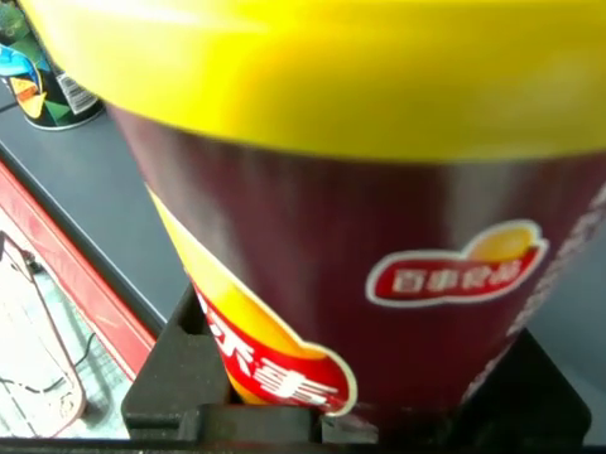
sensor-to-spot at pixel (x=114, y=288) distance: 24.8 cm
the spot at pixel (x=153, y=319) distance to camera: 23.4 cm
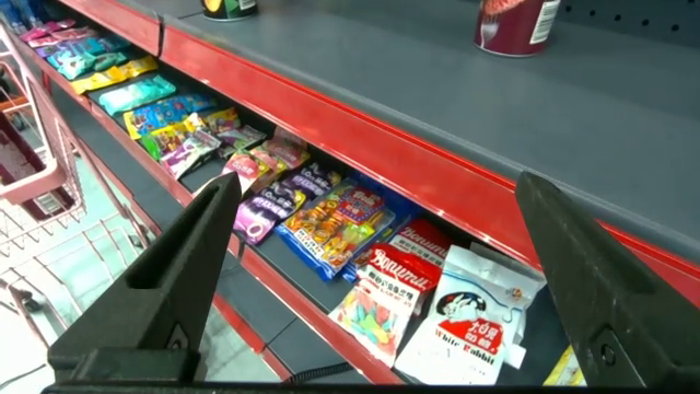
sensor-to-spot at pixel (x=440, y=188) distance: 23.7 cm
the spot at pixel (x=590, y=261) distance to camera: 8.7 cm
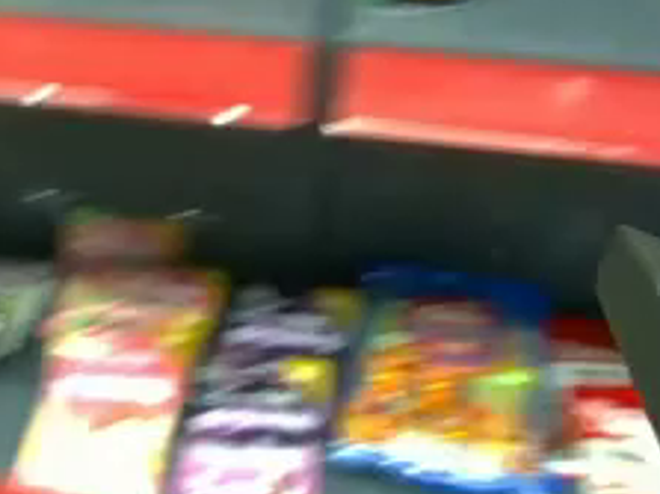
sensor-to-spot at pixel (x=327, y=75) distance: 46.7 cm
the spot at pixel (x=309, y=454) distance to camera: 76.0 cm
